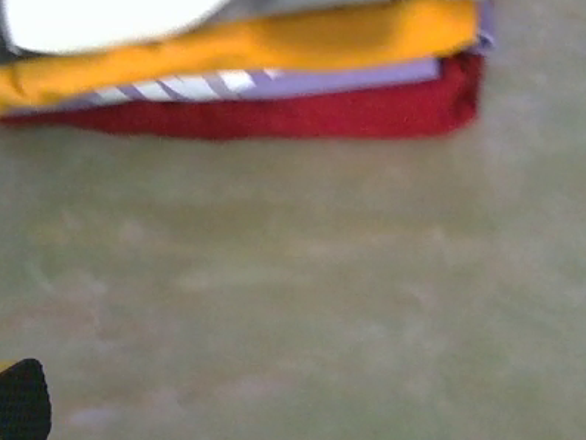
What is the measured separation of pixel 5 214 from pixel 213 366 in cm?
12.4

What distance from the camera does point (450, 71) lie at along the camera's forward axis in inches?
7.73

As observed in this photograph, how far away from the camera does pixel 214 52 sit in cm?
19.3

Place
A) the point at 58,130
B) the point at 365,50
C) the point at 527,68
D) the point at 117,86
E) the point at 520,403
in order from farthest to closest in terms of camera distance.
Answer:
the point at 58,130
the point at 527,68
the point at 117,86
the point at 365,50
the point at 520,403

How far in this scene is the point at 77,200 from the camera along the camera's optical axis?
0.244 meters

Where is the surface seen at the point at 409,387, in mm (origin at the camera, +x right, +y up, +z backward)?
(33, -47, -167)

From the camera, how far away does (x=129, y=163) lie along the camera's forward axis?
252mm

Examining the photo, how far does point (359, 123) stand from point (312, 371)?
0.314 feet

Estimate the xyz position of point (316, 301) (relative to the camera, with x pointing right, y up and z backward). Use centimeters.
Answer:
(0.8, -2.6, -19.1)

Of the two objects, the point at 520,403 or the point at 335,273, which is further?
the point at 335,273

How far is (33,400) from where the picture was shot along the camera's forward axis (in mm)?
101

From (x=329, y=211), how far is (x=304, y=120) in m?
0.040

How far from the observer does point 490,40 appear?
20.8 cm

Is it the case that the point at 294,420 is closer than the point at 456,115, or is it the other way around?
the point at 294,420

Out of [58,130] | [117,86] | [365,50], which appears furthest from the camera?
[58,130]

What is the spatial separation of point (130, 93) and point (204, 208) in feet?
0.174

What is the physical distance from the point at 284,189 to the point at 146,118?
0.074m

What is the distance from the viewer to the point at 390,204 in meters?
0.209

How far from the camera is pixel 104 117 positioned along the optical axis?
26.2 centimetres

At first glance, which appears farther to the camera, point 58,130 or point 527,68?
point 58,130

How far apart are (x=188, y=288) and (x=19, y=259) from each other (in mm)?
74

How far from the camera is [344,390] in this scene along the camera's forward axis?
0.171 metres

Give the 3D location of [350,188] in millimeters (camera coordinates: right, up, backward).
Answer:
(22, 12, -218)
